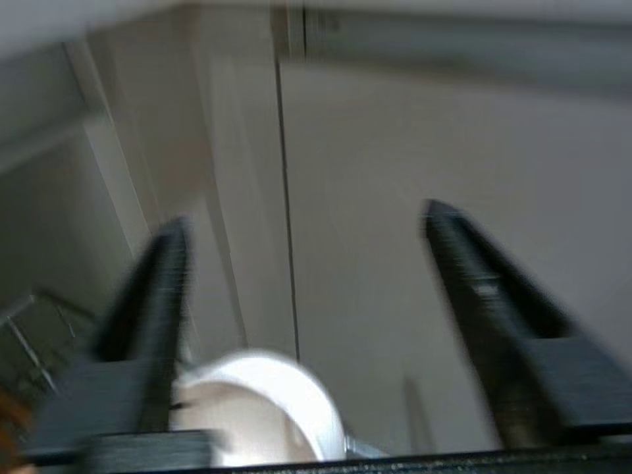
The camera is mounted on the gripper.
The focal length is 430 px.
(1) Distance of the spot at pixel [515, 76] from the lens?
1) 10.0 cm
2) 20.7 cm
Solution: 2)
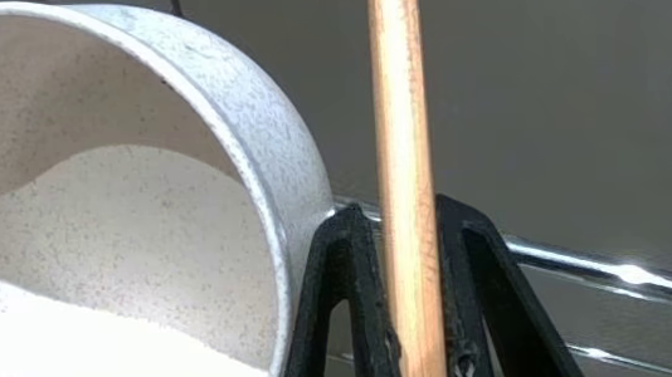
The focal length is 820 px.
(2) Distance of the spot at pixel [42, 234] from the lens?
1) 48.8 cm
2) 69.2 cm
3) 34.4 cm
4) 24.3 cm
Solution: 4)
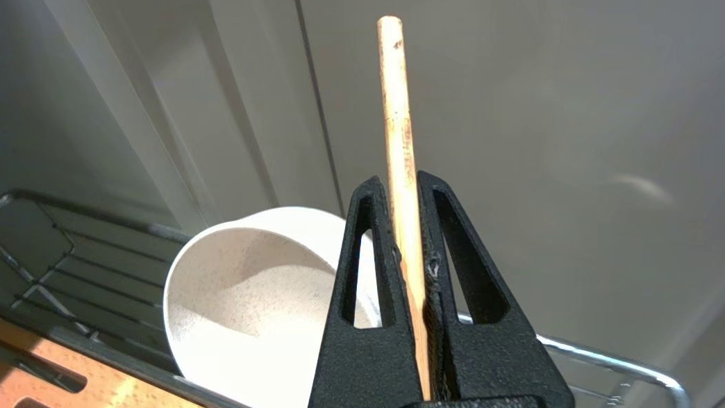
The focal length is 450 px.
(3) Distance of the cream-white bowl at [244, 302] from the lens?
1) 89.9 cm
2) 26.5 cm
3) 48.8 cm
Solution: 2)
